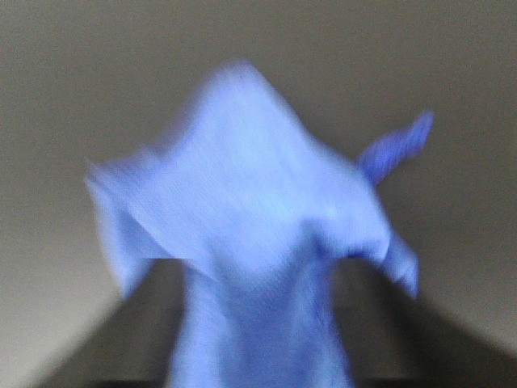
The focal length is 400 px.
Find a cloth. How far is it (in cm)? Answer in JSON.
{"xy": [258, 243], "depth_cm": 18.8}
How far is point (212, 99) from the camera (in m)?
0.23
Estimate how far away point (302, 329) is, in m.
0.19
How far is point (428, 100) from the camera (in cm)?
21.3
